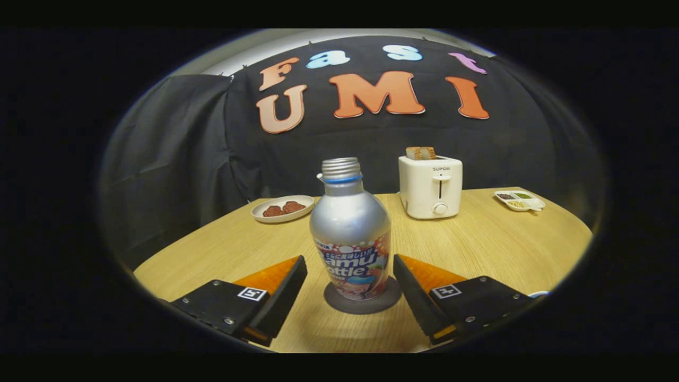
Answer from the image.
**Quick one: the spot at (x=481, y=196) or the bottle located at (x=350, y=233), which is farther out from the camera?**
spot at (x=481, y=196)

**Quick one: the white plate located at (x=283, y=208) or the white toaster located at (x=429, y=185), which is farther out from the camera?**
white plate

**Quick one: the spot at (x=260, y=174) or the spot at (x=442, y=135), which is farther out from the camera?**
spot at (x=260, y=174)

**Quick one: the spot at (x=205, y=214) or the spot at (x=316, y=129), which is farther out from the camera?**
spot at (x=205, y=214)

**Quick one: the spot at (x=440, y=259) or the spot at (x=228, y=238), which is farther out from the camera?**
spot at (x=228, y=238)

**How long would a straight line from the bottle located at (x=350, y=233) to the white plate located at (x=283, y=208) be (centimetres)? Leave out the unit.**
51.8

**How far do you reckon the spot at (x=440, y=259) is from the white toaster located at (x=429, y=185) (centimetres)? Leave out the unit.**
17.9

